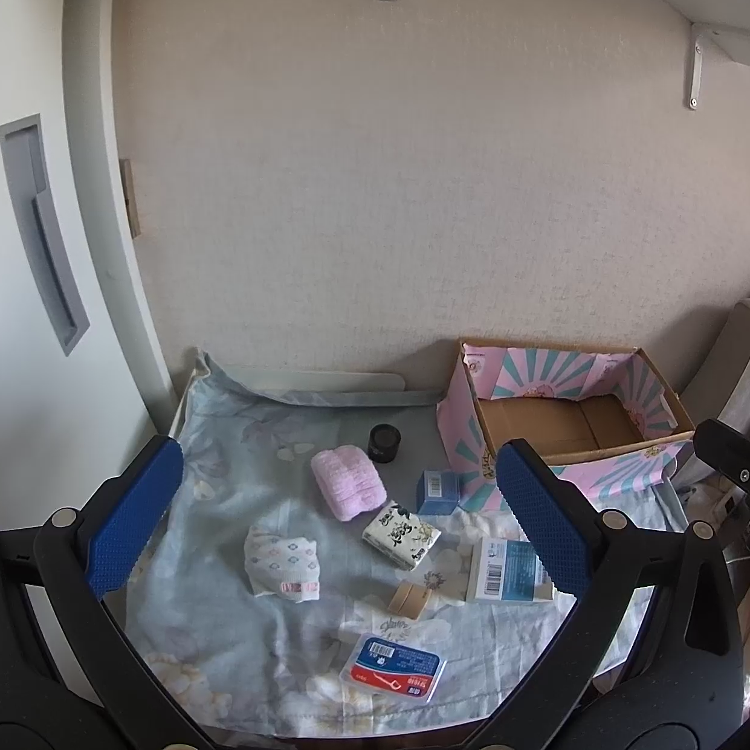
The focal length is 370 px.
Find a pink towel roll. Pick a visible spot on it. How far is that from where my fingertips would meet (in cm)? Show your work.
Where the fingertips would meet: at (344, 446), depth ~ 13.1 cm
Pink towel roll: at (346, 483), depth ~ 37.7 cm
Ahead = object depth - fingertip depth = 37.7 - 13.1 = 24.6 cm
Right of the fingertips ~ 0.2 cm
Down from the fingertips ~ 10.7 cm
Straight-line distance = sqrt(ahead**2 + right**2 + down**2) = sqrt(24.6**2 + 0.2**2 + 10.7**2) = 26.8 cm
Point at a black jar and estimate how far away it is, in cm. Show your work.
Pixel: (384, 443)
Edges: (381, 463), (387, 423)
Apparent span = sqrt((387 - 381)**2 + (463 - 423)**2) = 40 px
True span ~ 5.0 cm
Depth = focal length * true span / apparent span = 370 * 5.0 / 40 = 46.2 cm
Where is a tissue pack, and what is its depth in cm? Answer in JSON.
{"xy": [400, 536], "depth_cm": 34.9}
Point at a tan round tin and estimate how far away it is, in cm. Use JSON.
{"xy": [410, 598], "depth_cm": 29.9}
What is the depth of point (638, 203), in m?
0.32
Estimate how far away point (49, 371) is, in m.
0.29
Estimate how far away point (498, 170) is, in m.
0.32
